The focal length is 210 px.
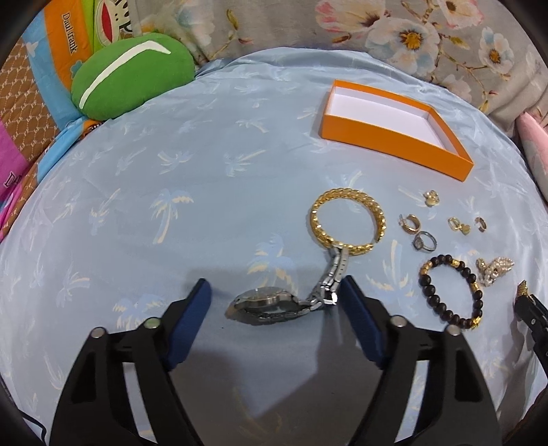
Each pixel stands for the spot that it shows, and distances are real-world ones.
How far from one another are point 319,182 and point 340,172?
27 millimetres

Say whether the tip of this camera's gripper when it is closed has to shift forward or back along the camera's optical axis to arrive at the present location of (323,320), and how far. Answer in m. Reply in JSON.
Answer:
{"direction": "back", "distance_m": 0.022}

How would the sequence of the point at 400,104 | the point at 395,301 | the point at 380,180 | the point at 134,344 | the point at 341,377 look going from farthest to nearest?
the point at 400,104
the point at 380,180
the point at 395,301
the point at 341,377
the point at 134,344

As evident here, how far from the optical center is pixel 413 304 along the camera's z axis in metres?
0.108

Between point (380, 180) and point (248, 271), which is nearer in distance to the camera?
point (248, 271)

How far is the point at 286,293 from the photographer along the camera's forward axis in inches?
4.07

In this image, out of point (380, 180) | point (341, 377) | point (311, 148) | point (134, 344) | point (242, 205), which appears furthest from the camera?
point (311, 148)

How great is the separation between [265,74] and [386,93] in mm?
272

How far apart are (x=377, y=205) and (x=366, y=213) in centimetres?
1.2

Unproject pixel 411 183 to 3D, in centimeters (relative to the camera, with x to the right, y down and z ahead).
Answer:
(14.4, -4.2, 18.3)

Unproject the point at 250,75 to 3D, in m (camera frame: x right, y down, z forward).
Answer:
(-0.054, -0.340, 0.400)

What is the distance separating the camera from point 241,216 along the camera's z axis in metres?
0.156

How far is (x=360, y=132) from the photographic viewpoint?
208mm

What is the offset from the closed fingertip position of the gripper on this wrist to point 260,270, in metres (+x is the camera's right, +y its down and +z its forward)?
(-0.008, -0.005, -0.001)

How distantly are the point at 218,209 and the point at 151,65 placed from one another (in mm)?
503

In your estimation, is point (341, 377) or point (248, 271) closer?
point (341, 377)

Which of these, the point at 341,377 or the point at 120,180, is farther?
the point at 120,180

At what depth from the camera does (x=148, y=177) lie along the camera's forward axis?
19.2 centimetres

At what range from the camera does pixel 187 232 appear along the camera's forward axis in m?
0.148

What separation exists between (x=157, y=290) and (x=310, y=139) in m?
0.214

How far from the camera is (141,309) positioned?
0.110m

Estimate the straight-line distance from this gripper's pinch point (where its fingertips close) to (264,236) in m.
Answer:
0.029

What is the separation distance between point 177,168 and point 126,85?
0.393 meters

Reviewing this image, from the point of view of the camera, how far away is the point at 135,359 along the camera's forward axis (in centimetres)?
4.7

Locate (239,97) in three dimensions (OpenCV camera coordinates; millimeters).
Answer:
(-63, -227, 332)

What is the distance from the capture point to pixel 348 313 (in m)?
0.097

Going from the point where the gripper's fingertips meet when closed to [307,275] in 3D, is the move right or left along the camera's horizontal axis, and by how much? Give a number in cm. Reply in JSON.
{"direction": "right", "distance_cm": 2.1}
